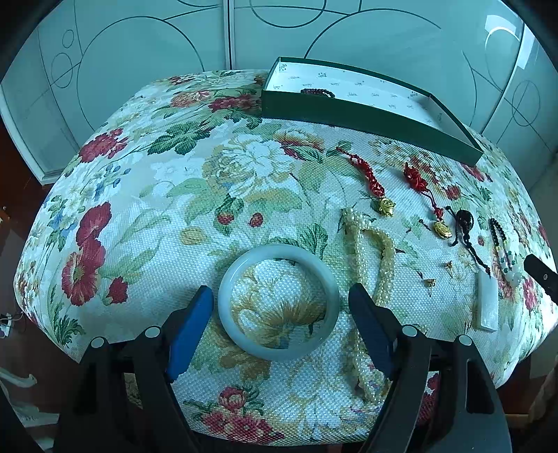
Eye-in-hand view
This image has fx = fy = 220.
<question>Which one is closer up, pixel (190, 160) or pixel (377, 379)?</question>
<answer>pixel (377, 379)</answer>
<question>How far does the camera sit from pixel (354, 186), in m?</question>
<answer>0.173</answer>
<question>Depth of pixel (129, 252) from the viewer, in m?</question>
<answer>0.131</answer>
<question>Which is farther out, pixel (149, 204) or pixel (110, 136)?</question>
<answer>pixel (110, 136)</answer>
